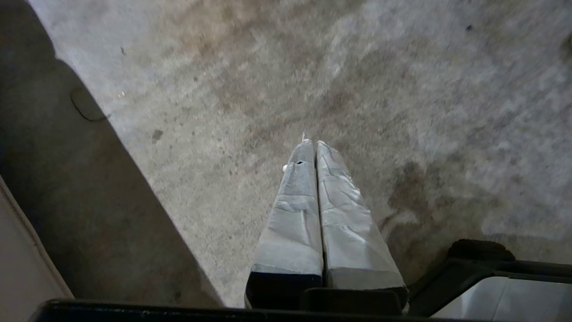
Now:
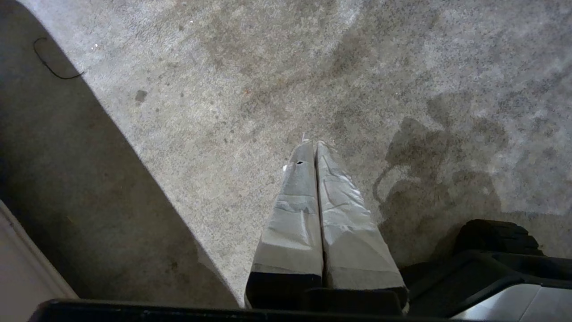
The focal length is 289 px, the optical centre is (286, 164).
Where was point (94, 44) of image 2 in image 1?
[121, 93]
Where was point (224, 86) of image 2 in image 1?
[230, 125]
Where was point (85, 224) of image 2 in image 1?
[95, 253]
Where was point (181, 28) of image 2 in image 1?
[196, 79]
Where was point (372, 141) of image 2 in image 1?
[361, 171]
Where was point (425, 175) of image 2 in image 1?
[410, 201]
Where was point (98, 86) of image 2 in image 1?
[120, 127]
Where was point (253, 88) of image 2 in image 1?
[255, 127]
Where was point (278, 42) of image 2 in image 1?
[276, 89]
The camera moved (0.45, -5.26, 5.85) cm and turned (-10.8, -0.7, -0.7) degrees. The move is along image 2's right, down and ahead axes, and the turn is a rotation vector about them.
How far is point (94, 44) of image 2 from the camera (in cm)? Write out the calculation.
In image 1: (121, 93)
Lens distortion: small
With the camera's turn undone = (121, 93) rotated by (10.8, 0.7, 0.7) degrees = (116, 30)
Disparity in x = 116 - 94 = 22 px
Pixels from centre = 116 - 286 = -170 px
Depth = (focal length · move right - pixels from centre · move ahead) / disparity = (289 · 0.45 - (-170) · 5.85) / 22 = (130.05 - (-994.5)) / 22 = 1124.55 / 22 = 51.1 cm
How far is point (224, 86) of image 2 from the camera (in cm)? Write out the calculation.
In image 1: (230, 125)
Lens distortion: small
With the camera's turn undone = (230, 125) rotated by (10.8, 0.7, 0.7) degrees = (232, 67)
Disparity in y = 67 - 86 = -19 px
Pixels from centre = 67 - 164 = -97 px
Depth = (focal length · move down - pixels from centre · move ahead) / disparity = (289 · (-5.26) - (-97) · 5.85) / (-19) = (-1520.14 - (-567.45)) / (-19) = -952.69 / (-19) = 50.1 cm
